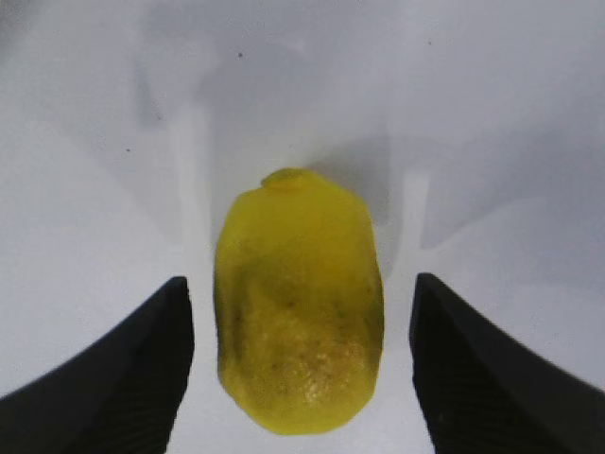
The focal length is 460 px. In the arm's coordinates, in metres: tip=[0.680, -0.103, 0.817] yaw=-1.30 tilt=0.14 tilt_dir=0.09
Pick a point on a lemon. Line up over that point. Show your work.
Lemon: at (298, 325)
Where the gripper would land: (300, 307)
Offset right in the picture ≈ -0.002 m
Offset up in the picture ≈ 0.008 m, after correcting for the viewing angle (in raw pixels, the point is below the landing spot)
Picture right, in the arm's axes = (cos(yaw), sin(yaw)) = (cos(-1.30), sin(-1.30)) = (0.267, -0.964)
Picture up, in the arm's axes = (-sin(yaw), cos(yaw)) = (0.964, 0.267)
Move = offset right × picture right + offset up × picture up = -0.002 × (0.267, -0.964) + 0.008 × (0.964, 0.267) = (0.007, 0.004) m
Target = tip + move = (0.680, -0.103) + (0.007, 0.004) = (0.687, -0.099) m
Distance to move = √(0.007² + 0.004²) = 0.008 m
Lined up before moving (within 0.02 m)? 0.008 < 0.02, so yes
